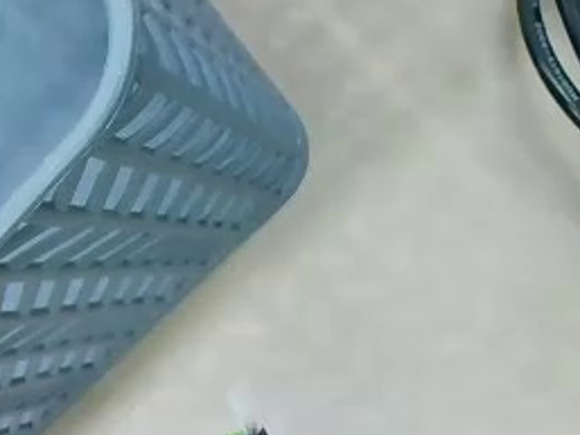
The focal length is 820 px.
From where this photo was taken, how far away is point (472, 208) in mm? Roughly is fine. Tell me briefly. The distance from the camera to point (472, 208) is 238 millimeters.
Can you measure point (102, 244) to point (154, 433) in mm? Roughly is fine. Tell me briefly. Point (154, 433) lies at a distance from point (102, 244) of about 113 millimeters.
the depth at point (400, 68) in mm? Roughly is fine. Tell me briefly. Point (400, 68) is at a depth of 248 millimeters.
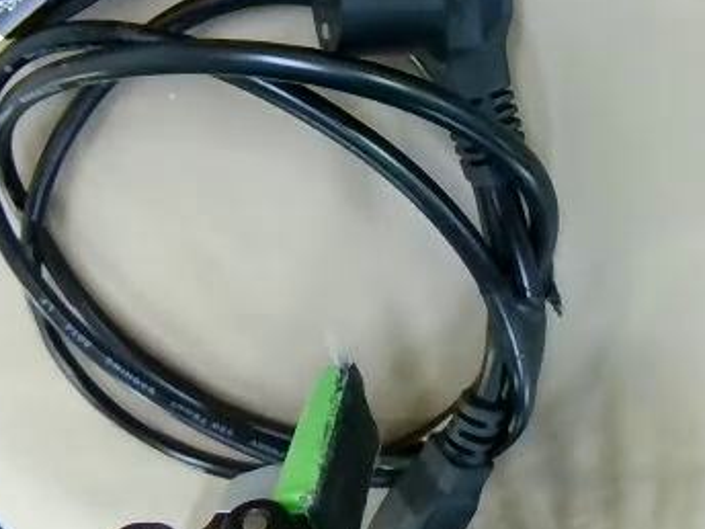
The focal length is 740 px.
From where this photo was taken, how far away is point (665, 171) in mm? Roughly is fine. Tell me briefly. The distance from the camera to point (665, 171) is 158 millimeters.
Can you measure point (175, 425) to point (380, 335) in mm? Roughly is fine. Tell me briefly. Point (380, 335) lies at a distance from point (175, 425) of about 85 millimeters.
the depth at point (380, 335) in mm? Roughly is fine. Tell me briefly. Point (380, 335) is at a depth of 200 millimeters.
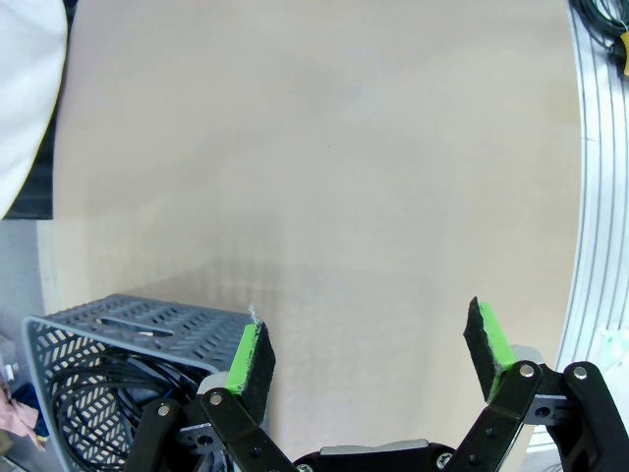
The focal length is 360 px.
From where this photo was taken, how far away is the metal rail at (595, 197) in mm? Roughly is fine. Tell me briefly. The distance from the camera to the metal rail at (595, 197) is 406 millimeters.
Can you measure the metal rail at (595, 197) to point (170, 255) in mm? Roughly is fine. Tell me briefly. Point (170, 255) lies at a distance from the metal rail at (595, 197) of about 567 millimeters.
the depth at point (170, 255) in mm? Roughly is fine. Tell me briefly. Point (170, 255) is at a depth of 347 millimeters.
